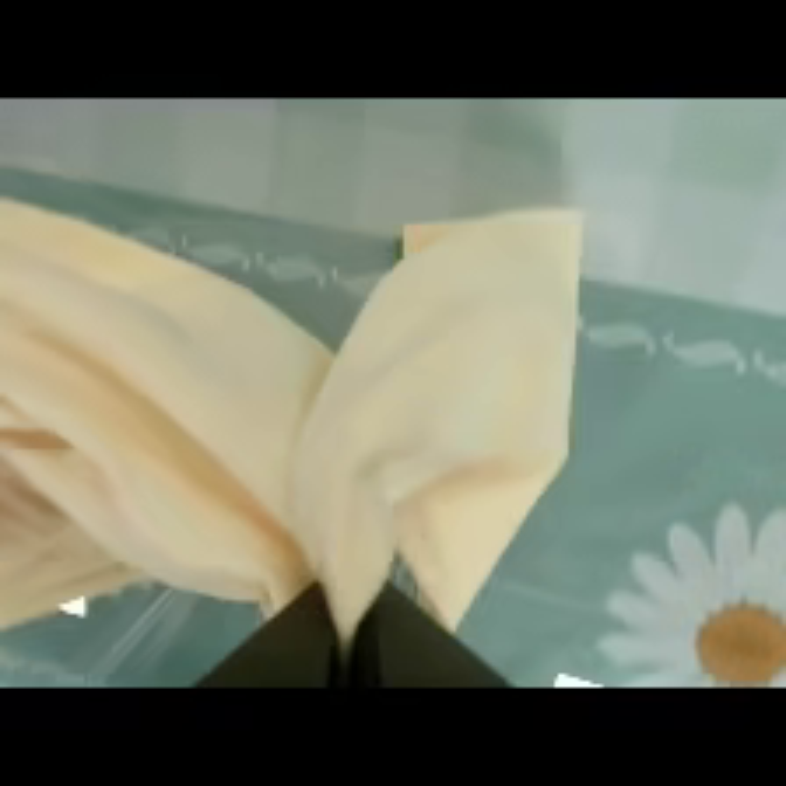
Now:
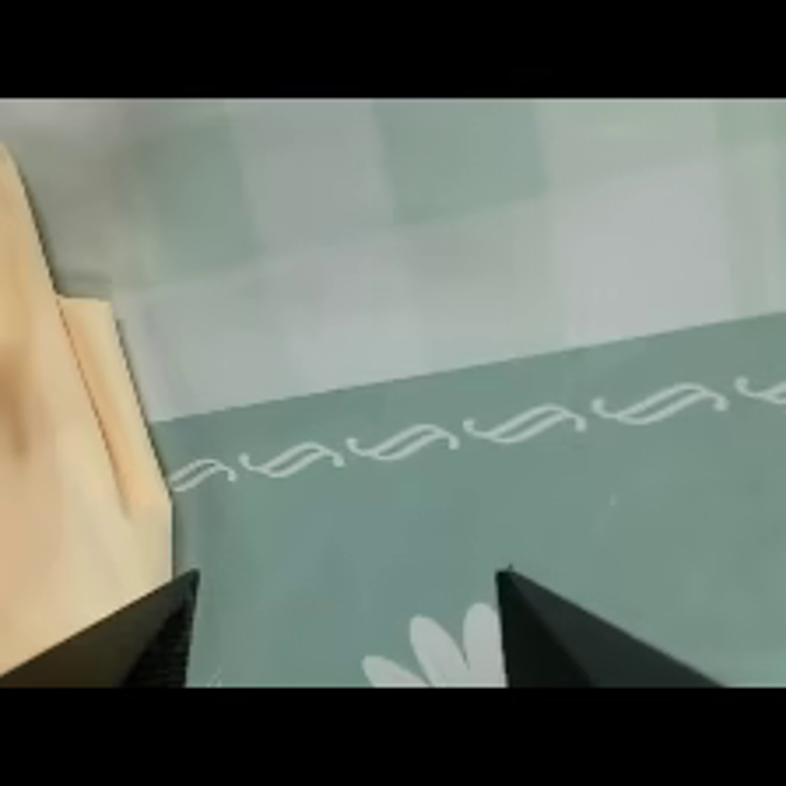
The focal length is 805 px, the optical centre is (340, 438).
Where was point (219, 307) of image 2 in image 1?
[701, 226]
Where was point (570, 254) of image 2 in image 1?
out of view
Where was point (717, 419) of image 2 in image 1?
out of view
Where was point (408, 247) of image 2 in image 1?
out of view
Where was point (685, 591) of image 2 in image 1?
out of view
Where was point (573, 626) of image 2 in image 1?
on the gripper
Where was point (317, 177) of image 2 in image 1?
out of view
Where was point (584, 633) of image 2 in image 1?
on the gripper
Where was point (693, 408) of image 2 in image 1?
out of view
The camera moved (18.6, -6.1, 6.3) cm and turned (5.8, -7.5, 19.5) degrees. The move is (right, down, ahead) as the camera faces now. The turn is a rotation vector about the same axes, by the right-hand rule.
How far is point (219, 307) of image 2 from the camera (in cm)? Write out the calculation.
Match in image 1: (701, 226)
Lens distortion: small
With the camera's turn undone = (701, 226) rotated by (-5.8, 7.5, -19.5) degrees = (737, 170)
Parallax in x = 737 − 219 = 518 px
Pixels from centre = 737 − 340 = 397 px
Depth = (focal length × move right − pixels from centre × move ahead) / parallax = (805 × 18.6 − 397 × 6.3) / 518 = (14973 − 2501.1) / 518 = 12471.9 / 518 = 24.1 cm
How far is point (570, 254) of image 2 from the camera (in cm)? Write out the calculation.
Match in image 1: out of view, so can't triangulate
Depth ≈ 21.3 cm
